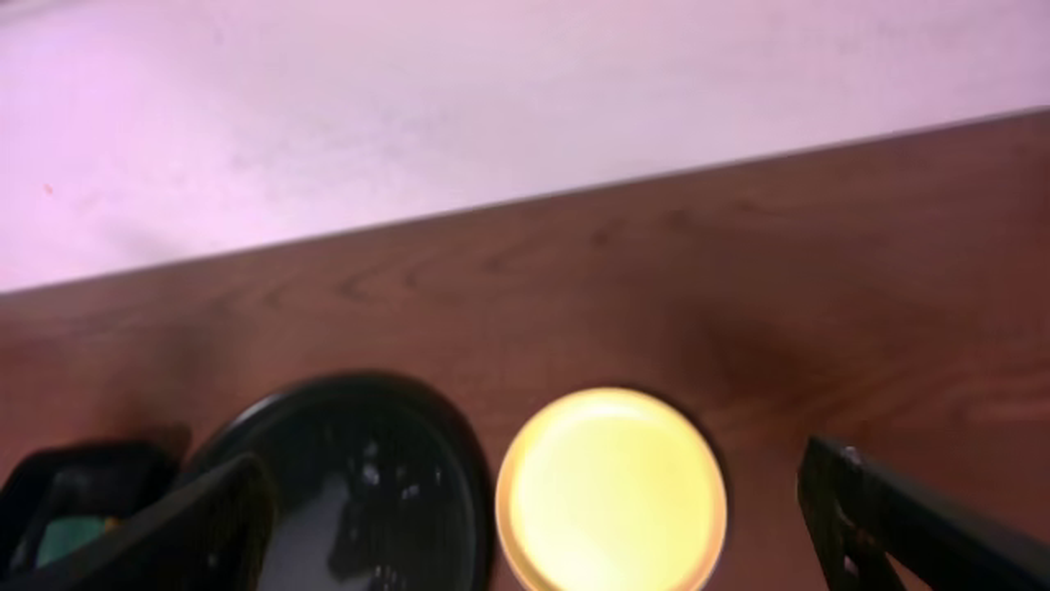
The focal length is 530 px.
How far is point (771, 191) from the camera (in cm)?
61.3
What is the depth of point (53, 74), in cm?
55.4
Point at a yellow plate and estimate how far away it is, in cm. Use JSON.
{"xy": [611, 490], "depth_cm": 45.5}
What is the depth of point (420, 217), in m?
0.724
